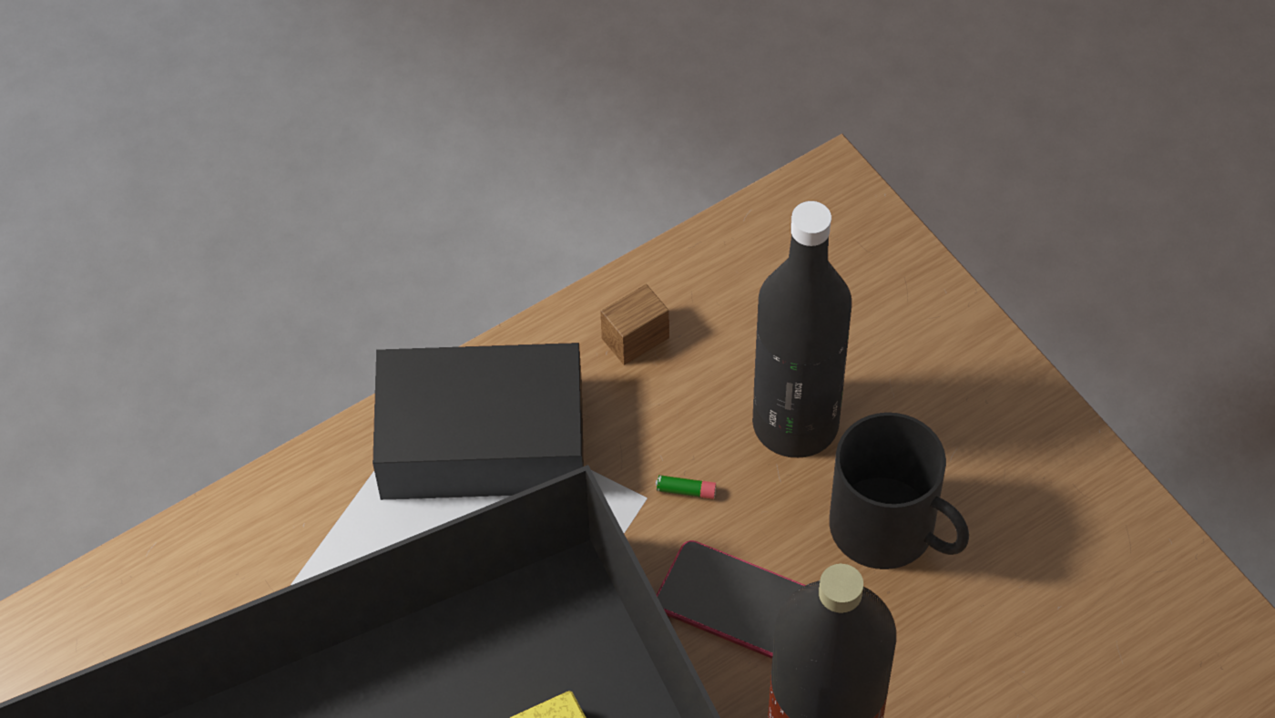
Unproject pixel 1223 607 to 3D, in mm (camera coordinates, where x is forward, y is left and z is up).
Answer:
(2009, -486, -206)

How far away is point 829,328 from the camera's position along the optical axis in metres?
1.935

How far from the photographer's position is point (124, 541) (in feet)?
6.753

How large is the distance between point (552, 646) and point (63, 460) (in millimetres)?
1070

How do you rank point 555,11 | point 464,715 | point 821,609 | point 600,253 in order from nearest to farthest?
1. point 821,609
2. point 464,715
3. point 600,253
4. point 555,11

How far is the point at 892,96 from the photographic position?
314.5 centimetres

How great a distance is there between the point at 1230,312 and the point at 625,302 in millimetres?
1108

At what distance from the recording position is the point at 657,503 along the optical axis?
6.793ft

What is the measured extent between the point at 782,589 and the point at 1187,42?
145.1 cm

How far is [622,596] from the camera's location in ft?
6.579

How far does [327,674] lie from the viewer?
1985 mm

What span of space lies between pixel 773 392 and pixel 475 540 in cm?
27.8

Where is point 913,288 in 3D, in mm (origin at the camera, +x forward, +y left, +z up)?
(2187, -250, 64)

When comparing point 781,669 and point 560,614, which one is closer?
point 781,669

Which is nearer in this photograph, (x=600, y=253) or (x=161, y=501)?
(x=161, y=501)

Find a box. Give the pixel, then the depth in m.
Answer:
(475, 419), 2.044 m

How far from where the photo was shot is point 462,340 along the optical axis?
116.15 inches

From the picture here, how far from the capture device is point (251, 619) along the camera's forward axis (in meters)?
1.905
